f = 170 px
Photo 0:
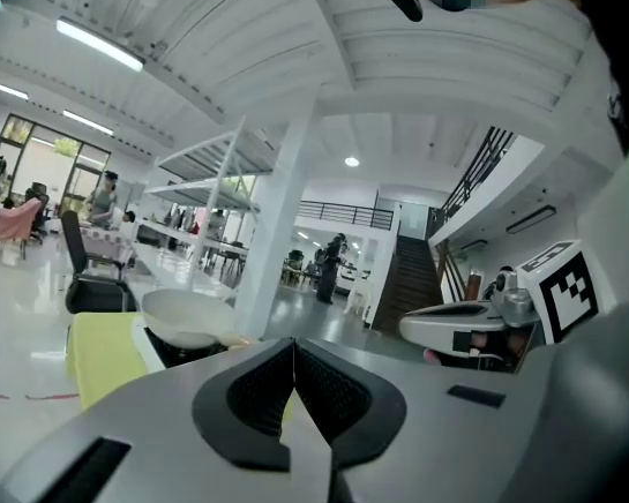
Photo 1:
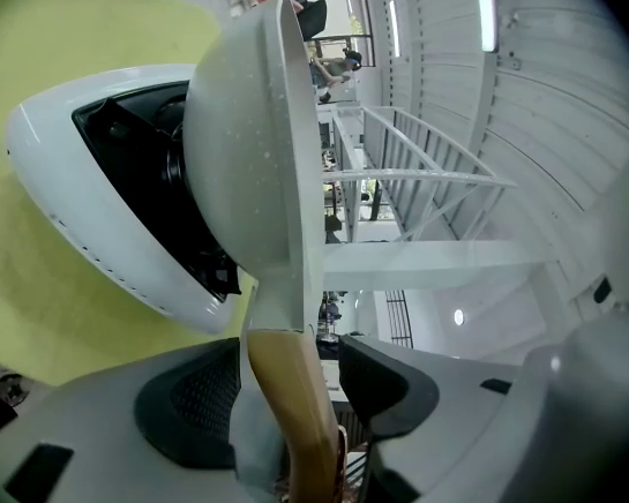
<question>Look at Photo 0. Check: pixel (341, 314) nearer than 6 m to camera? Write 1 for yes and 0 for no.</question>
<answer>1</answer>
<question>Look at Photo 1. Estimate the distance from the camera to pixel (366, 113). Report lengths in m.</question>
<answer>1.82 m.</answer>
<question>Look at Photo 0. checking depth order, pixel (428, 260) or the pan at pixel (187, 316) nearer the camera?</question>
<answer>The pan at pixel (187, 316).</answer>
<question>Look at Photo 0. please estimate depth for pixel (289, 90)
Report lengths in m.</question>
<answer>1.58 m.</answer>
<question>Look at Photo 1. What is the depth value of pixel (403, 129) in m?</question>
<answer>1.81 m.</answer>
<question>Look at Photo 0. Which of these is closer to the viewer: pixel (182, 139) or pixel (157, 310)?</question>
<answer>Pixel (157, 310).</answer>
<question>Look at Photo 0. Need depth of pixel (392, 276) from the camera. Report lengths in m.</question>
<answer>2.82 m.</answer>
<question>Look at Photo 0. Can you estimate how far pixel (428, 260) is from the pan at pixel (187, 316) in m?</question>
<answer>5.60 m.</answer>
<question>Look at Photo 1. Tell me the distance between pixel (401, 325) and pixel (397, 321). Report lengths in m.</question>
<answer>0.20 m.</answer>
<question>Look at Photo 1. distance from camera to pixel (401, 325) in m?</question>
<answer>5.54 m.</answer>
